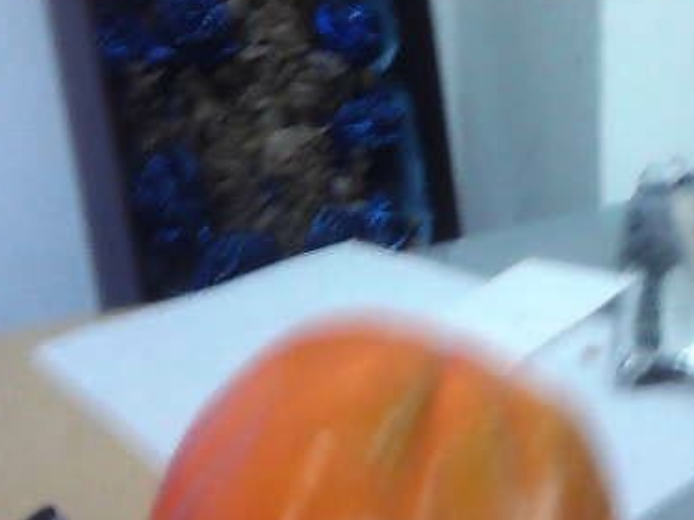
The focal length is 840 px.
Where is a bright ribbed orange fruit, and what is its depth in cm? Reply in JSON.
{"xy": [372, 480], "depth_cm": 11.0}
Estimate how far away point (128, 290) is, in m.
0.475
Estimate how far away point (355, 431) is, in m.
0.115
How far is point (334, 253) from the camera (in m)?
0.392
